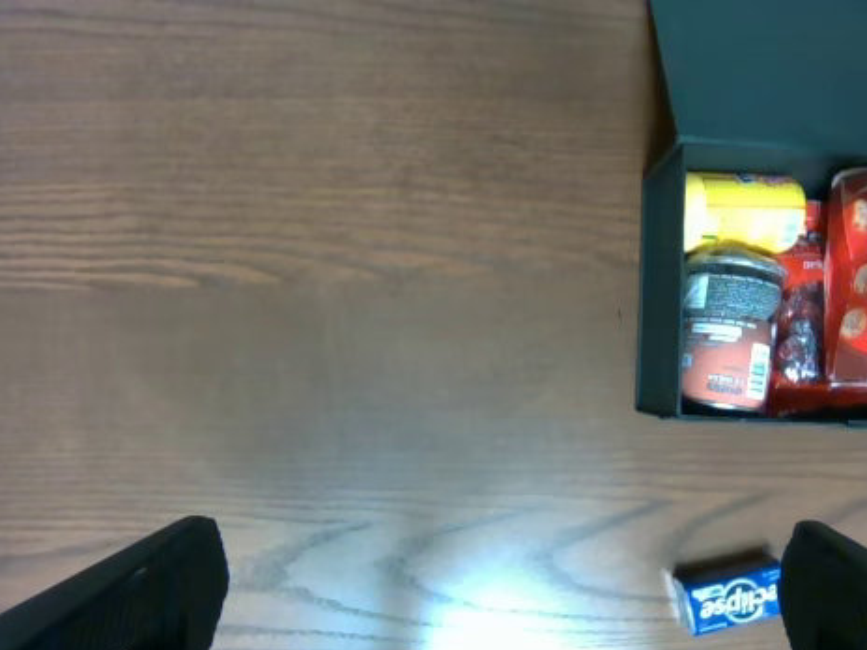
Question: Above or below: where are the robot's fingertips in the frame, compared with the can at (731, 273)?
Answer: below

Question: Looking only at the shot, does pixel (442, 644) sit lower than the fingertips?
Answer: yes

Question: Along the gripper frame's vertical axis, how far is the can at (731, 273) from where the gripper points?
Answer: down: 6.9 centimetres

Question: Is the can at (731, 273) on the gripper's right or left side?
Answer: right

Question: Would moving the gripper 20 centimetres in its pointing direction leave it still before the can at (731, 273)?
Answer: yes

